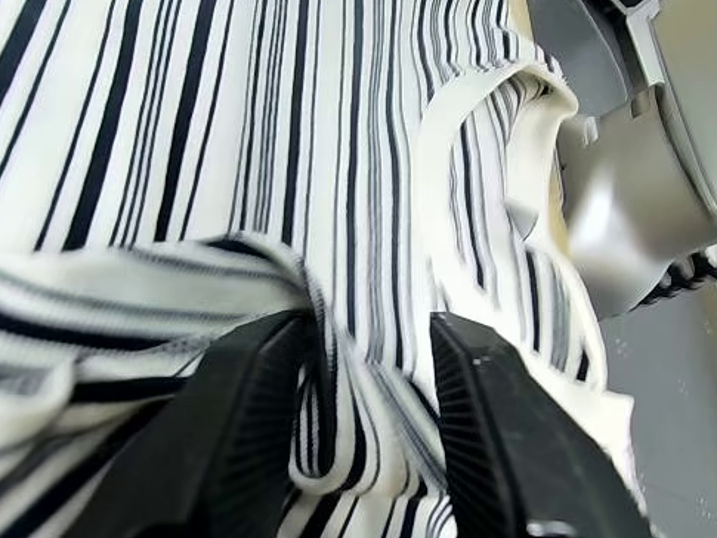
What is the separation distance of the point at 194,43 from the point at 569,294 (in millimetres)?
143

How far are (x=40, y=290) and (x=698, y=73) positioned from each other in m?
0.242

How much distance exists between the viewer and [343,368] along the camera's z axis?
0.318 ft

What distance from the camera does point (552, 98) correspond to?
8.26 inches

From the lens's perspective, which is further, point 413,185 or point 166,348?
point 413,185

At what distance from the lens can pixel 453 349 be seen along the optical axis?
7.8 centimetres

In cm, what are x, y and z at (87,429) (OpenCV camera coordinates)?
(-4.1, 2.4, 6.9)

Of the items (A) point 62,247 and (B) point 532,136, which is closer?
(A) point 62,247

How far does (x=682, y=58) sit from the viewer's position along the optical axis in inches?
7.71

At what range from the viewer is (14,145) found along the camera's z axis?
0.287ft

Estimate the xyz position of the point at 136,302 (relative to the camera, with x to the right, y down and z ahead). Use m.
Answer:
(-0.039, 0.006, 0.082)

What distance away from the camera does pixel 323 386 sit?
0.305ft

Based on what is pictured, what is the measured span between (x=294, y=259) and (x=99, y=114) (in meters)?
0.051

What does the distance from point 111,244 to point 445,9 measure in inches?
7.00

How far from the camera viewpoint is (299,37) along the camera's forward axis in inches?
5.82

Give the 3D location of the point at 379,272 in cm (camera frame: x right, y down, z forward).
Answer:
(0.6, 0.1, 12.0)

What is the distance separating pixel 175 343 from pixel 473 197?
0.376 feet

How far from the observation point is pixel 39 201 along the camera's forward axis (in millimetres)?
86

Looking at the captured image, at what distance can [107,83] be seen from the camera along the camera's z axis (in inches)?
4.17

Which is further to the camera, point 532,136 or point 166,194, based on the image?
point 532,136

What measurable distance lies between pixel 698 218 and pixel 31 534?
0.249m

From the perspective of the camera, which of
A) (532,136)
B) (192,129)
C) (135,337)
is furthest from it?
(532,136)

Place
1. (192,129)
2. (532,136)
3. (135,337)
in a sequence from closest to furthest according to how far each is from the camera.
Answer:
(135,337)
(192,129)
(532,136)
